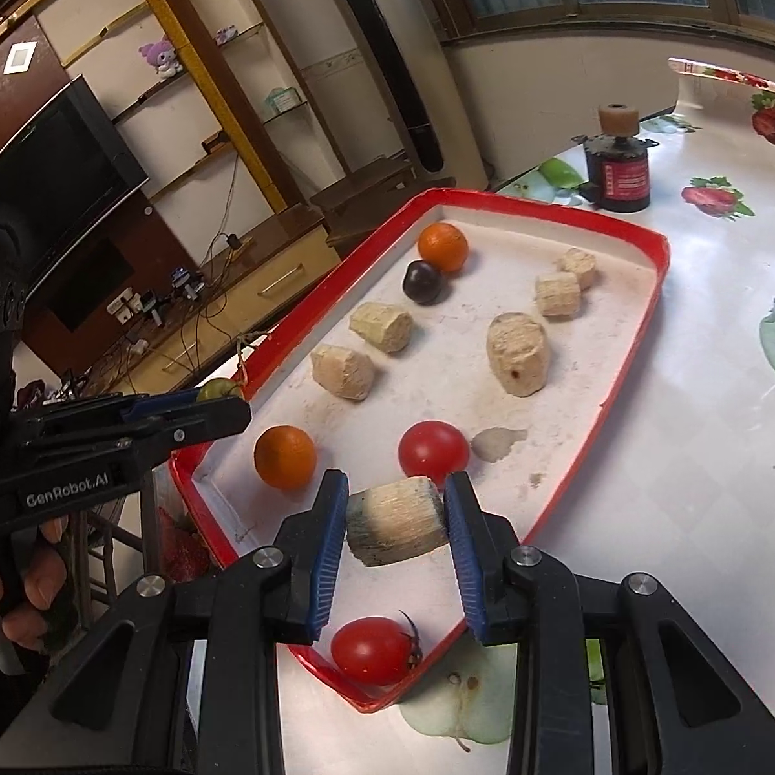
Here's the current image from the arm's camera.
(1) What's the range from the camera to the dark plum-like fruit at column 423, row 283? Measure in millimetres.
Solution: 256 millimetres
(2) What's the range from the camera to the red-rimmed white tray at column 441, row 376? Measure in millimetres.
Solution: 228 millimetres
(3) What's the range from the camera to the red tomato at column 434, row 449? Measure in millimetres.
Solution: 173 millimetres
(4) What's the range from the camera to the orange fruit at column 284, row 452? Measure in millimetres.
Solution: 198 millimetres
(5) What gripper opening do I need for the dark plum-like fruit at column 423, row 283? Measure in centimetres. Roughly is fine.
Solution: 3 centimetres
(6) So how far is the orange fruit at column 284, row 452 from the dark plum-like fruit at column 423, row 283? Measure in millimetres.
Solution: 139 millimetres
